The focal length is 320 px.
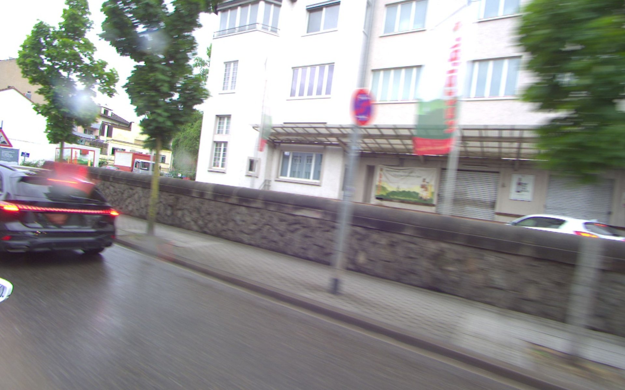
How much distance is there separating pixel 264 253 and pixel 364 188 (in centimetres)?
1353

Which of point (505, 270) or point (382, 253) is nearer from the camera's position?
point (505, 270)

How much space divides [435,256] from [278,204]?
394 cm

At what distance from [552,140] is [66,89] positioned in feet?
44.6

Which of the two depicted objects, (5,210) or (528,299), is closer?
(5,210)

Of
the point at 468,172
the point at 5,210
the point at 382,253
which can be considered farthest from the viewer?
the point at 468,172

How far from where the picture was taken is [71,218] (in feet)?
16.2

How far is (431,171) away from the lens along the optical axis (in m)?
18.6

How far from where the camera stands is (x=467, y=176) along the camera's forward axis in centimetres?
1801

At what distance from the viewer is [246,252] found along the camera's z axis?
7784 mm

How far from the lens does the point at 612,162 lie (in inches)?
146

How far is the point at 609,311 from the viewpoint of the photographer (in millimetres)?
4831

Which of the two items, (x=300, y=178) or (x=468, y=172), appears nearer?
(x=468, y=172)

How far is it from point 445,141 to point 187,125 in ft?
20.6

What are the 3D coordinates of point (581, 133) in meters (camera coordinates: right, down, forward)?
(2.98, -0.76, 3.58)

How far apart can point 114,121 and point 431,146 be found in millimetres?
84063

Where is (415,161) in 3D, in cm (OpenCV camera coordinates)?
(604, -240, 1911)

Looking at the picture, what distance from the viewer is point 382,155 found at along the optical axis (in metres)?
19.7

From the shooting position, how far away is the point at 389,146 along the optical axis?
18.5 meters

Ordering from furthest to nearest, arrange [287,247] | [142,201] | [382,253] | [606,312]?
[142,201], [287,247], [382,253], [606,312]

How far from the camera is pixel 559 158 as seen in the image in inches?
160

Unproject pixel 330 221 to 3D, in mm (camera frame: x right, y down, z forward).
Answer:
(374, 389, 7390)

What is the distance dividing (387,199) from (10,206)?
17618 mm
